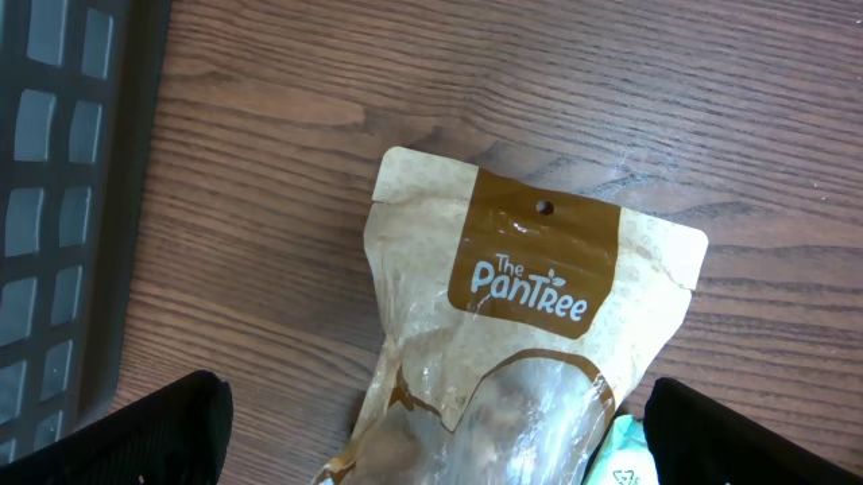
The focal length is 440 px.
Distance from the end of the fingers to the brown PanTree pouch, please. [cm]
9.9
